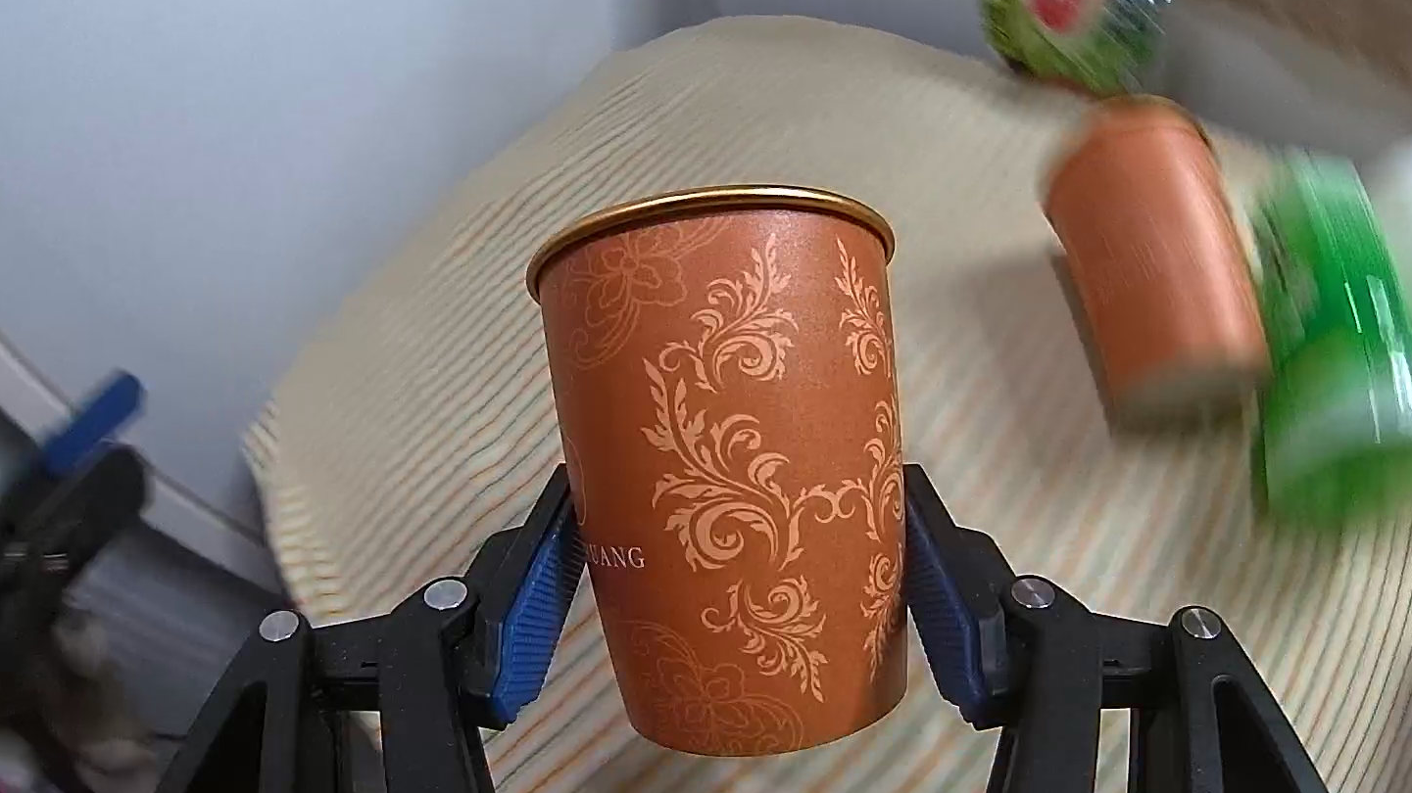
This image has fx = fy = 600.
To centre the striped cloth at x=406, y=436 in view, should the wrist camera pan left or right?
left
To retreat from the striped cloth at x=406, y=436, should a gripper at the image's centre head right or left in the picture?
right
